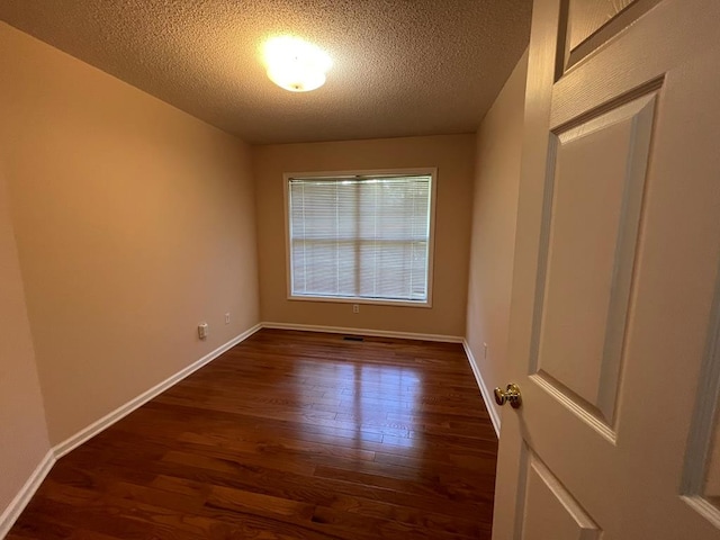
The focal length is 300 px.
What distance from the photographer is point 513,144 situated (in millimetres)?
1844

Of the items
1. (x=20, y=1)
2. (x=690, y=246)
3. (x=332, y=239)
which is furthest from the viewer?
(x=332, y=239)

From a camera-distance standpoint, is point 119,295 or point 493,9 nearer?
point 493,9

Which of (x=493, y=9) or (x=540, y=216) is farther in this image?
(x=493, y=9)

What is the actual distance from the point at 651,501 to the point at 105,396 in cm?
270

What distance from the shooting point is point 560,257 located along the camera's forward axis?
0.67 meters

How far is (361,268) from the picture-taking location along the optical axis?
3748 mm

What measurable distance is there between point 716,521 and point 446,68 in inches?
85.4

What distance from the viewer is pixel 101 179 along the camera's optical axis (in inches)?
76.5

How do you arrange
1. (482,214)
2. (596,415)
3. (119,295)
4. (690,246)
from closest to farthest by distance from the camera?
1. (690,246)
2. (596,415)
3. (119,295)
4. (482,214)

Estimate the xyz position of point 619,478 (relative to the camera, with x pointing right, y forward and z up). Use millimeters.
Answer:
(445, 516, -358)

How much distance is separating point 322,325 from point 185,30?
3078 mm

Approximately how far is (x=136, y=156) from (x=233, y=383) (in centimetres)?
193

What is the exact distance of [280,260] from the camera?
153 inches

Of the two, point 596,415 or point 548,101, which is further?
point 548,101

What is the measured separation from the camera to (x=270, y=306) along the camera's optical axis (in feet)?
13.1

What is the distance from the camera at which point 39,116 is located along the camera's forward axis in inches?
63.2

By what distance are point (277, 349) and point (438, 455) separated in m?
2.10

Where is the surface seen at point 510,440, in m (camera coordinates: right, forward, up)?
(0.46, 0.91, -0.52)

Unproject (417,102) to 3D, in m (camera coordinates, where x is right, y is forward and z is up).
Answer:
(0.46, 2.40, 1.33)

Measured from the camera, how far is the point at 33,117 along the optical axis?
1577 millimetres

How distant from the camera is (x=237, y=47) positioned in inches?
65.3

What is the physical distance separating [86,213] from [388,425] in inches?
93.0
